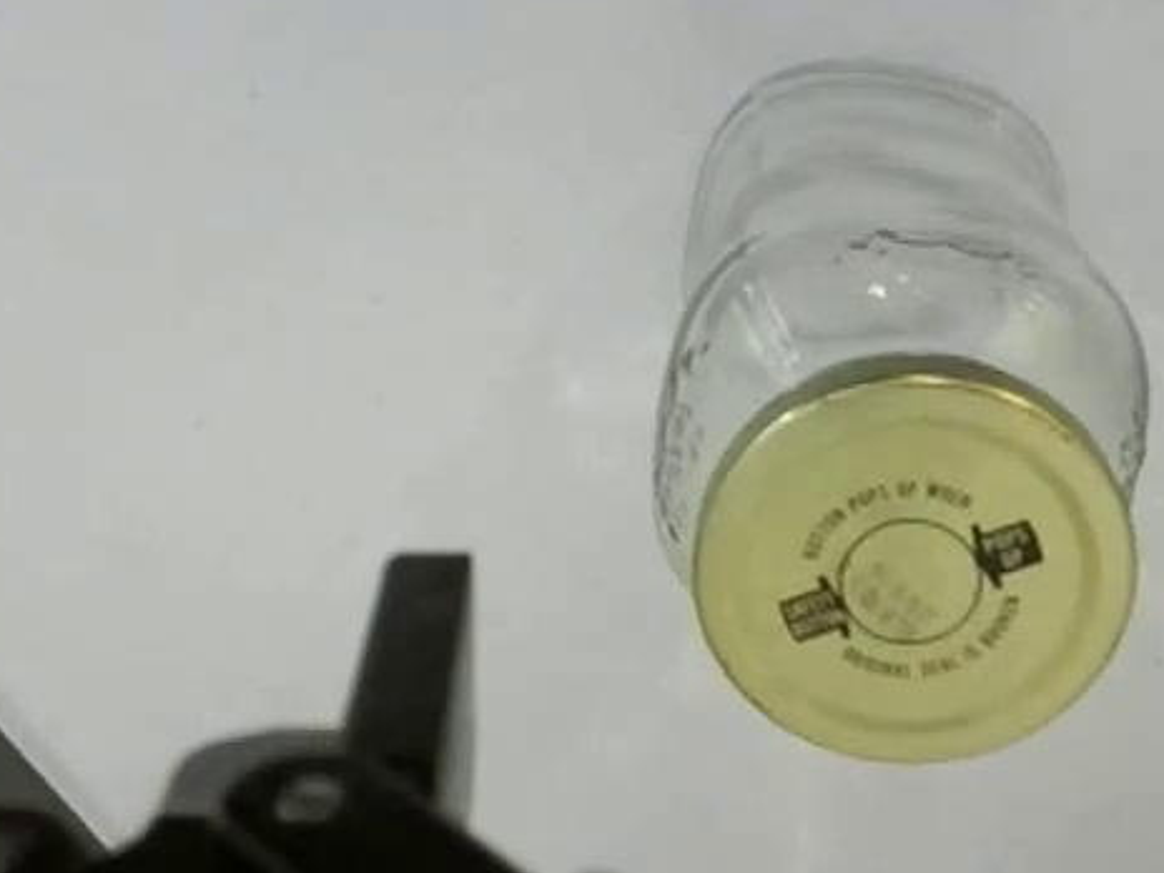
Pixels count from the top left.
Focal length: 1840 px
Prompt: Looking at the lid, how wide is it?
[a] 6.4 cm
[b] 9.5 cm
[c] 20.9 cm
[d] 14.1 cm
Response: [a]

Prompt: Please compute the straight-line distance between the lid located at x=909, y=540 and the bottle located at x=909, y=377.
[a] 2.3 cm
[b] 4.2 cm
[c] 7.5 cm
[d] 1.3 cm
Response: [a]

